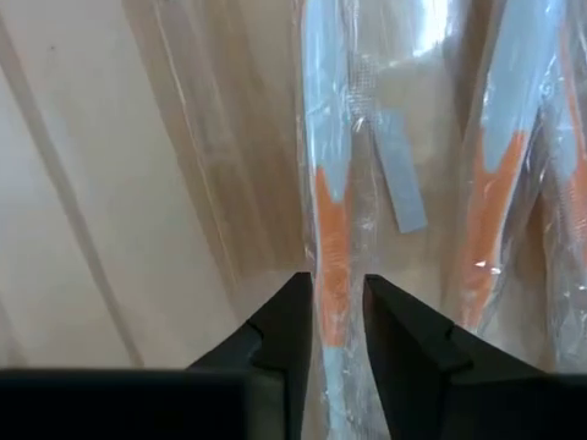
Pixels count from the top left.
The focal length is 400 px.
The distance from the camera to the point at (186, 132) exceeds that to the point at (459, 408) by 3 inches.
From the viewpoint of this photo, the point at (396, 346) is 3 inches away.
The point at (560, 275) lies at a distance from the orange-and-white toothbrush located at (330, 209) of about 3 inches.
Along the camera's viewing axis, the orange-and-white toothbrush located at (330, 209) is 5 inches out.
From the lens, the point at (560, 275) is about 5 inches away.
